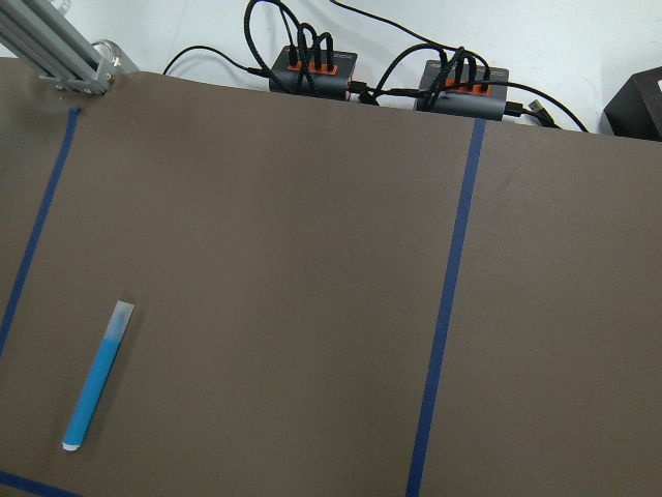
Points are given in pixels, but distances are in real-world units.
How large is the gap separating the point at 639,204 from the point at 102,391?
0.50m

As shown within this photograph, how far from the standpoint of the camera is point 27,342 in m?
0.45

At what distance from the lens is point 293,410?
0.40m

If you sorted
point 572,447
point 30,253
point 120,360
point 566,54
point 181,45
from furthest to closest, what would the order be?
point 181,45
point 566,54
point 30,253
point 120,360
point 572,447

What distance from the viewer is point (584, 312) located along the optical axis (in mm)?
391

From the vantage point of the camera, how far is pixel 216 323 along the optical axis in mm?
428

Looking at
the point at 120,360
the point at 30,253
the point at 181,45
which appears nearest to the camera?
the point at 120,360

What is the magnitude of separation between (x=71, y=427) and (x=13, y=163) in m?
0.28

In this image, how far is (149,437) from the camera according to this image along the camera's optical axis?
41.3 cm

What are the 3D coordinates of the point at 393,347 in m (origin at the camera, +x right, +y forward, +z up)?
(0.053, 0.404, -0.085)

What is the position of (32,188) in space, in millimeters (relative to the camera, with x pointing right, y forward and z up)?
(-303, 484, 59)

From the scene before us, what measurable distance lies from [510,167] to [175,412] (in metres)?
0.37

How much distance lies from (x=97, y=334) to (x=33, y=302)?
0.08m

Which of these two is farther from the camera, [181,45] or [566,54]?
[181,45]

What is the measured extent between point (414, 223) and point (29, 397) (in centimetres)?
38.5

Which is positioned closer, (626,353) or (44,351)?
(626,353)

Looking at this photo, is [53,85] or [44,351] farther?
[53,85]

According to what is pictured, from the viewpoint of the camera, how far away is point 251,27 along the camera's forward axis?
618 millimetres

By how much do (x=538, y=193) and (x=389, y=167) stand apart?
13.2 cm

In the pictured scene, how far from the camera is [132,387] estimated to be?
42.5 cm

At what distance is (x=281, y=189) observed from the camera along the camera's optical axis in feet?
1.47

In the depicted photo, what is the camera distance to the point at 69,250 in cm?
46.3

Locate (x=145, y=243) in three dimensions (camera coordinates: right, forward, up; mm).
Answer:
(-177, 455, 3)
